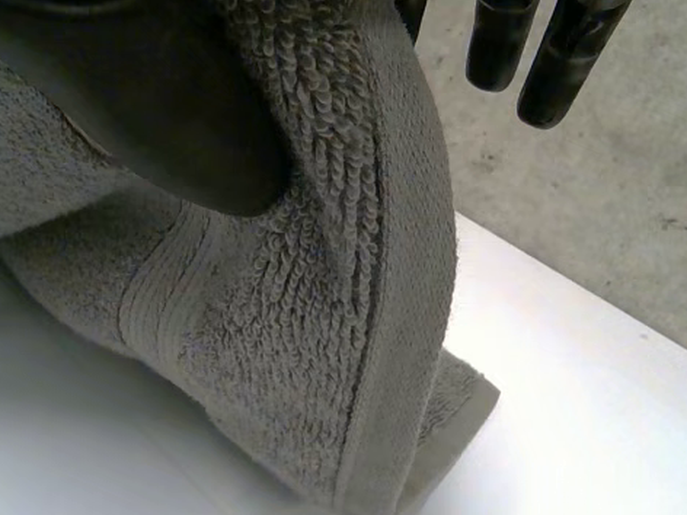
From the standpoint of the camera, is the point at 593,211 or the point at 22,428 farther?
the point at 593,211

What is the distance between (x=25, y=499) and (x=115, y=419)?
0.059 metres

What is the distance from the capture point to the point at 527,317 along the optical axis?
562mm

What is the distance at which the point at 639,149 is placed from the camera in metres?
0.612

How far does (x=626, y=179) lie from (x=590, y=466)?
33.5 centimetres

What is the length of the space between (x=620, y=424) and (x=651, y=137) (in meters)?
0.306

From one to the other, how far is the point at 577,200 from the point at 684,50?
6.98 inches

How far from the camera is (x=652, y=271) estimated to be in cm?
62.8

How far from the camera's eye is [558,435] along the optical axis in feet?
1.427

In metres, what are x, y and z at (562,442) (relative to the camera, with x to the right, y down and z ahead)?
(0.161, 0.137, 0.430)

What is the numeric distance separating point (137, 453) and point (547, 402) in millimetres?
317

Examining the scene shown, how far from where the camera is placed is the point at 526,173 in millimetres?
677

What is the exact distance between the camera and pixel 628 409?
0.491 meters

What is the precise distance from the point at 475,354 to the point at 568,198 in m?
0.270

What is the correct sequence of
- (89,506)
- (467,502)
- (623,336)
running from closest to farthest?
(89,506) → (467,502) → (623,336)

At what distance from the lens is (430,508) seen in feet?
1.119

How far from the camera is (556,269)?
0.678 meters

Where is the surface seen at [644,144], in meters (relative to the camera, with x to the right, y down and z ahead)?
(0.313, -0.118, 0.609)

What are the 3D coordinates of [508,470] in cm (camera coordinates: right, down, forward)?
(11.0, 14.2, 38.7)

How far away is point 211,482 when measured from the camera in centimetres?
30.3

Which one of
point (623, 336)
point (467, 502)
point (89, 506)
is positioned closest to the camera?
point (89, 506)
